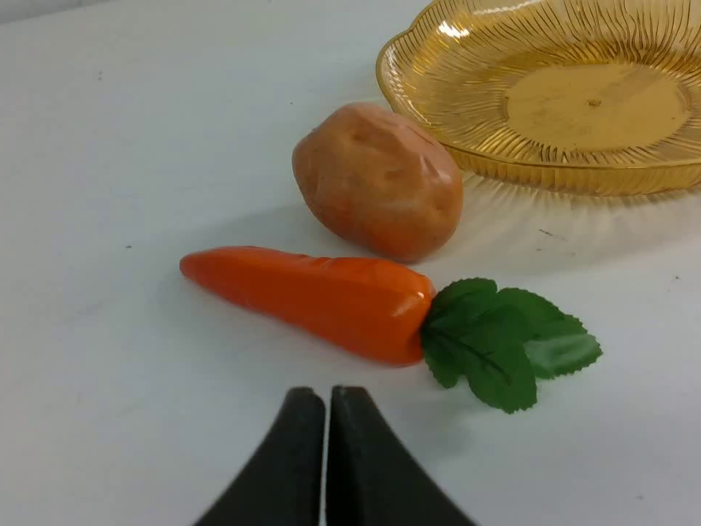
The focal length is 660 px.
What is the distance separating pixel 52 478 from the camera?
0.259 m

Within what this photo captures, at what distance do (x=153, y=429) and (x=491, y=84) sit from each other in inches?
11.93

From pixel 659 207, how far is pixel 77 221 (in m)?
0.322

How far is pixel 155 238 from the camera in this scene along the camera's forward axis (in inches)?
14.56

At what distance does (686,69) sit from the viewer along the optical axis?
419 mm

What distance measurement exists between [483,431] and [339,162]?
13.3 centimetres

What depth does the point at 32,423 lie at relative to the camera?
28.1 cm

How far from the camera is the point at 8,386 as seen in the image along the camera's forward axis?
0.982 feet

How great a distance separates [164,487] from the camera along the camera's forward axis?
0.820 feet

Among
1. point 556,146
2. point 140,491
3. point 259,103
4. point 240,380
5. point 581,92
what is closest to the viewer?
point 140,491

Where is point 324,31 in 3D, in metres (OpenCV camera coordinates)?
(-0.022, -0.193, 0.554)

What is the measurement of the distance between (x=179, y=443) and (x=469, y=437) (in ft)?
0.377

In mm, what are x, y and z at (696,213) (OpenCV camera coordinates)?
(166, -24, 329)

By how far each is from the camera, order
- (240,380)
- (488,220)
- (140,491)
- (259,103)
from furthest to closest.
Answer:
(259,103)
(488,220)
(240,380)
(140,491)

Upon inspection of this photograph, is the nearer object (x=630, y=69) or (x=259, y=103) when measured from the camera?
(x=630, y=69)

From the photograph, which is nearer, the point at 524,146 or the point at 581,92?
the point at 524,146

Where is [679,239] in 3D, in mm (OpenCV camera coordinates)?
(152, -11, 317)

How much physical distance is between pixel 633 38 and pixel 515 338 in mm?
291

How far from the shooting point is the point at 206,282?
1.054 feet

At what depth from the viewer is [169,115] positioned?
481mm

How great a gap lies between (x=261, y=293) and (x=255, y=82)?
10.07 inches

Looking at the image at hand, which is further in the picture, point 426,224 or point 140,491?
point 426,224

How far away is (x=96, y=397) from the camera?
0.944ft
